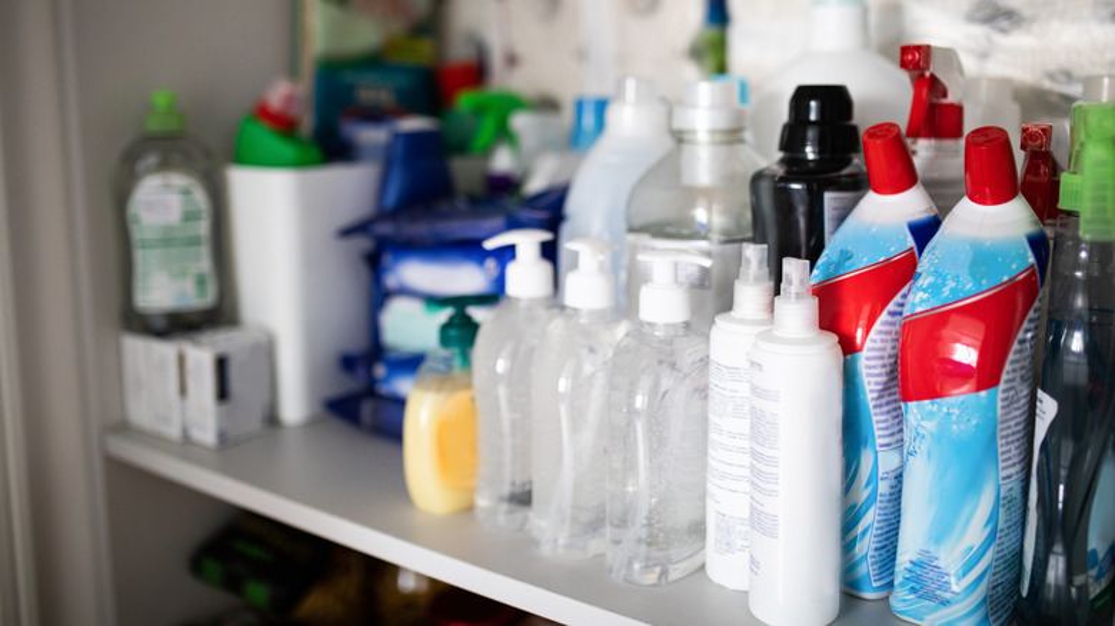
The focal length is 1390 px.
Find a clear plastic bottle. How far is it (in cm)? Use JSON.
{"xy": [656, 433], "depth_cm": 85.6}
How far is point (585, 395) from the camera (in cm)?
89.1
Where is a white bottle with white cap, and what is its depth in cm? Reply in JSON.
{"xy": [734, 420], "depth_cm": 82.5}
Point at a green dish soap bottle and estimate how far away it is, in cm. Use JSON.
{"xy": [170, 225], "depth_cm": 111.8}
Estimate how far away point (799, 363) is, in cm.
76.7
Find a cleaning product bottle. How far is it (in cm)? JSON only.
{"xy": [872, 346], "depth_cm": 79.7}
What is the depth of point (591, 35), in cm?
128.1
